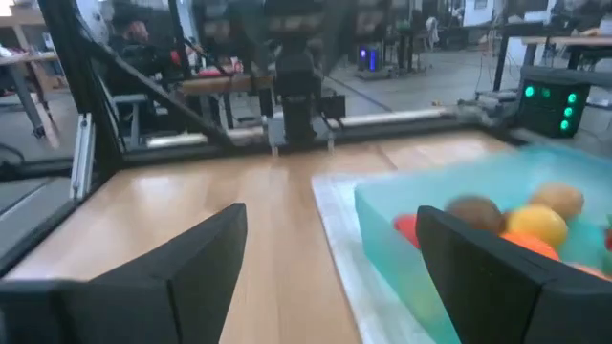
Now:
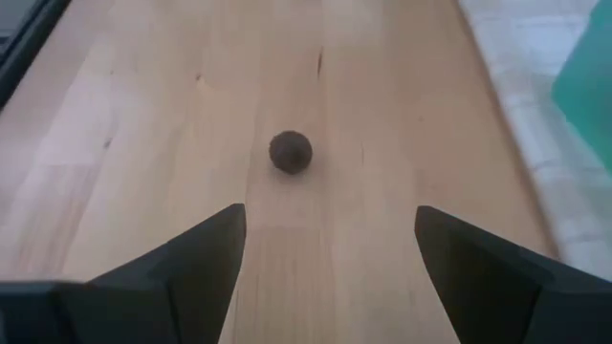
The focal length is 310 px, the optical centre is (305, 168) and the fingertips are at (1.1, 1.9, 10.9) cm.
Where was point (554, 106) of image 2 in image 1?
[365, 257]
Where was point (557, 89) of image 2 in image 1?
[364, 248]
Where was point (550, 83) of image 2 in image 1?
[360, 245]
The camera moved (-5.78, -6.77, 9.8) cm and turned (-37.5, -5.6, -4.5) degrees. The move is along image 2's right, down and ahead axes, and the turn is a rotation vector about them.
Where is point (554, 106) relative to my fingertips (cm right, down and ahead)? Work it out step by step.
In image 1: (365, 257)
Lens distortion: small
With the camera's turn undone = (365, 257) rotated by (37.5, 5.6, 4.5) degrees = (401, 52)
Parallax in x = 401 - 554 = -153 px
Pixels from centre = 401 - 305 = 96 px
Depth = (focal length * move right - pixels from centre * move ahead) / parallax = (310 * (-5.78) - 96 * 9.8) / (-153) = (-1791.8 - 940.8) / (-153) = -2732.6 / (-153) = 17.9 cm
Right of the camera ~ 14.6 cm
Down from the camera ~ -3.6 cm
From the fingertips = (right, down, depth) - fingertips = (14.6, -3.6, 17.9) - (1.1, 1.9, 10.9) = (13.5, -5.5, 7.0) cm
Between the fingers? no
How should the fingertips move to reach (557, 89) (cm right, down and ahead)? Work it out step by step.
In image 1: (364, 248)
Lens distortion: small
With the camera's turn undone = (364, 248) rotated by (37.5, 5.6, 4.5) degrees = (402, 42)
Parallax in x = 402 - 557 = -155 px
Pixels from centre = 402 - 305 = 97 px
Depth = (focal length * move right - pixels from centre * move ahead) / parallax = (310 * (-5.78) - 97 * 9.8) / (-155) = (-1791.8 - 950.6) / (-155) = -2742.4 / (-155) = 17.7 cm
Right of the camera ~ 14.6 cm
Down from the camera ~ -4.6 cm
From the fingertips = (right, down, depth) - fingertips = (14.6, -4.6, 17.7) - (1.1, 1.9, 10.9) = (13.5, -6.5, 6.8) cm
Between the fingers? no
